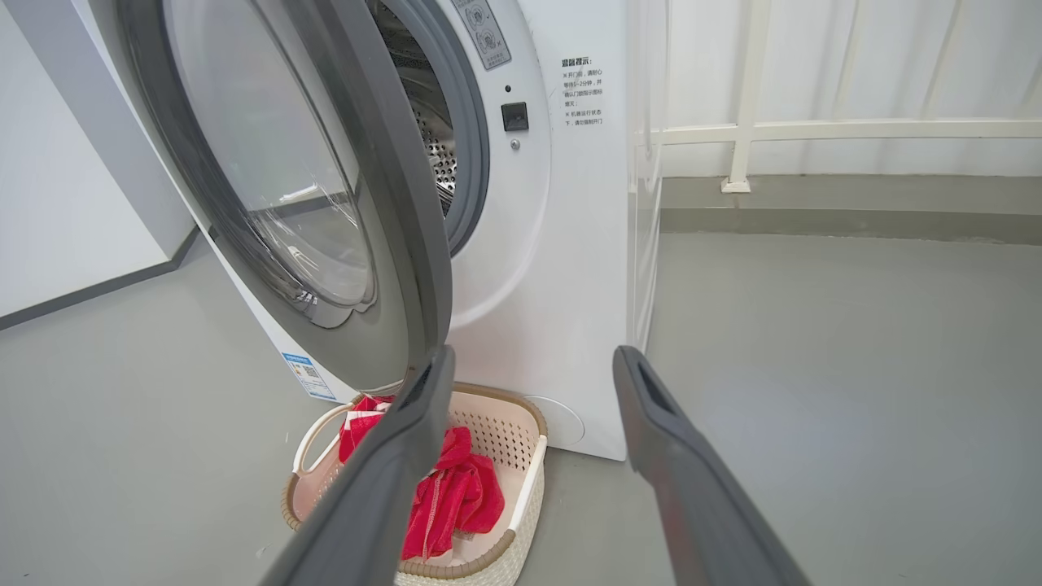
> Would the left-right distance between the white railing located at column 881, row 129 and the printed notice located at column 580, row 72 start shrinking if the white railing located at column 881, row 129 rolled toward the right of the picture?
No
> If the robot shifts sideways to the camera's left, does it go away from or toward the white railing located at column 881, row 129?
Away from
